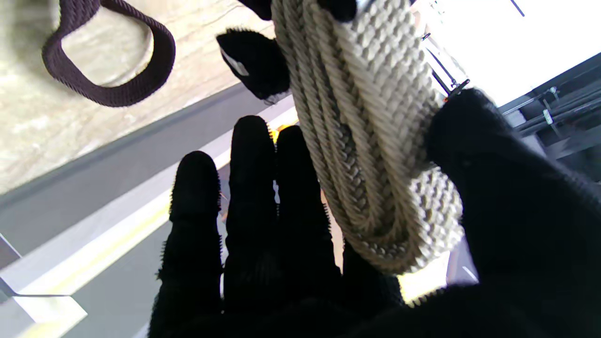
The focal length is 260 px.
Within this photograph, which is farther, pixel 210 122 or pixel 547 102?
pixel 547 102

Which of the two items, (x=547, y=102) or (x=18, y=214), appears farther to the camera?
(x=547, y=102)

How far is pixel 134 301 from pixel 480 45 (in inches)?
161.41

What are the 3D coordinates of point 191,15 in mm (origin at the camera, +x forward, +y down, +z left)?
(294, -178, 126)

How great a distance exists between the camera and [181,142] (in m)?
0.450

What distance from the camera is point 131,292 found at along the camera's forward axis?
0.318 meters

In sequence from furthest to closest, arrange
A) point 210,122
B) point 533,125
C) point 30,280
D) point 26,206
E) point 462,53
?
1. point 533,125
2. point 462,53
3. point 210,122
4. point 26,206
5. point 30,280

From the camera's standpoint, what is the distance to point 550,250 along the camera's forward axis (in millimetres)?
46

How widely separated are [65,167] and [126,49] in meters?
0.210

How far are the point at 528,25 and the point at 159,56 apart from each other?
4138 mm

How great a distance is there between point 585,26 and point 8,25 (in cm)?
451.0

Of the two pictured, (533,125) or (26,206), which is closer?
(26,206)

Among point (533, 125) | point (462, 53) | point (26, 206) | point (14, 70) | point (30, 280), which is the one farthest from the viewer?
point (533, 125)

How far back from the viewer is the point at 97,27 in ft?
0.730

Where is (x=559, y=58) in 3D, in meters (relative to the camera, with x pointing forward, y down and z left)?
(3.069, -1.355, -3.176)

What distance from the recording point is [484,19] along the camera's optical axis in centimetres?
296.9

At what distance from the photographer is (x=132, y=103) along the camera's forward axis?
11.03 inches

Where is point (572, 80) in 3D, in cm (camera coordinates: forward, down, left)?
(321.3, -113.1, -349.1)

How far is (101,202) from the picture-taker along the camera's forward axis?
35.2cm

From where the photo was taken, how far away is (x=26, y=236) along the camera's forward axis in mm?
303

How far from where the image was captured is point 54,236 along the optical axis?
313 mm

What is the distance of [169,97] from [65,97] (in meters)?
0.162

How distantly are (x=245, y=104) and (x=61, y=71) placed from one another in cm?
37.0
